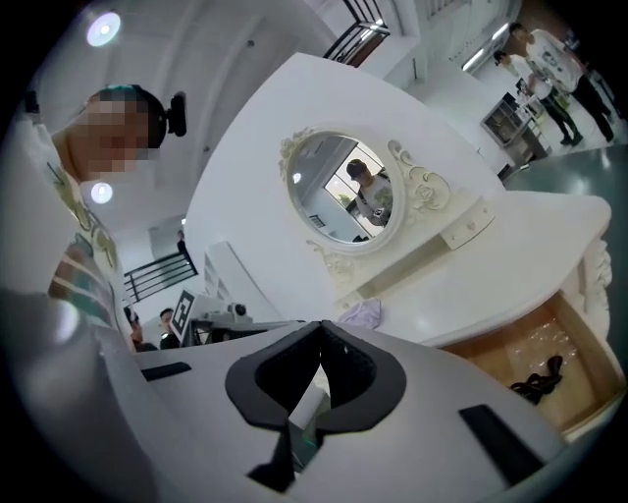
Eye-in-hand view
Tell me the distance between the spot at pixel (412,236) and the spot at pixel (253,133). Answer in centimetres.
112.6 cm
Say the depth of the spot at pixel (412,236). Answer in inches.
20.0 in
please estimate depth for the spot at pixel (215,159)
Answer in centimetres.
117.5 cm
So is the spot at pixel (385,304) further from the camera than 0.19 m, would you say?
Yep
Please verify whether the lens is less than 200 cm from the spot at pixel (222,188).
Yep
